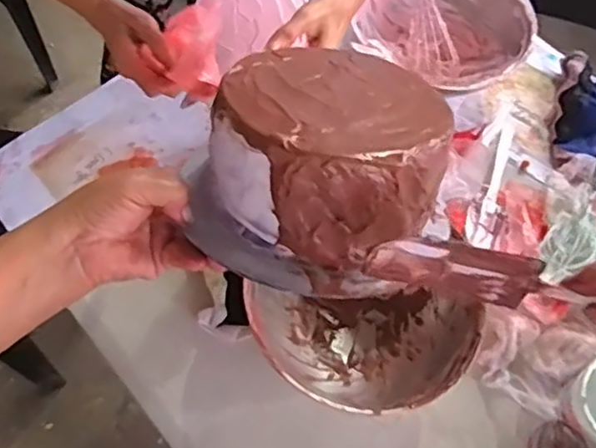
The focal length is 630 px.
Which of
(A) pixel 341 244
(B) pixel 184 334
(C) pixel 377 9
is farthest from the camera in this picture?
(C) pixel 377 9

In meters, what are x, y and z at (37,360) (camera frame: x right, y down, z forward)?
(-0.588, 0.302, 1.422)

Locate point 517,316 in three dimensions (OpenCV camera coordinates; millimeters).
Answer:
(237, 97, 740)

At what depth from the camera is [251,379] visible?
0.722 m

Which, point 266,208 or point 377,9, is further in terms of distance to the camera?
point 377,9

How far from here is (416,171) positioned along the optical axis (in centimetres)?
38.5

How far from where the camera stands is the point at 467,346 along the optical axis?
683mm

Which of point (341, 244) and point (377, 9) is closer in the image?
point (341, 244)

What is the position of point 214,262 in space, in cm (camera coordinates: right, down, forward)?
(-5.5, 2.4, 41.6)

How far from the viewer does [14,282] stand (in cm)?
40.5

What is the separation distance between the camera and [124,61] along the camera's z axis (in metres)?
0.598

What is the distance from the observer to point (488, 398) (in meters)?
0.761

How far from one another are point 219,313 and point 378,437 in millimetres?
213

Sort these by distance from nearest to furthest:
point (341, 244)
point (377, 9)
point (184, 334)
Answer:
point (341, 244)
point (184, 334)
point (377, 9)

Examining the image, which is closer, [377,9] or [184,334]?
[184,334]

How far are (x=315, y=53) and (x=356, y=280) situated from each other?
17.0 cm

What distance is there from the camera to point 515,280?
0.352 m

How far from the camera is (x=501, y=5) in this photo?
895mm

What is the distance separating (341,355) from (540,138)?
16.63 inches

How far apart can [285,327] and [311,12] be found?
0.352 m

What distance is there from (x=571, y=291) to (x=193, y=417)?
47.2 cm

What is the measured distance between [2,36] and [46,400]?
1067mm

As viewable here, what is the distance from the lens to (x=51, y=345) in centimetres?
143.9
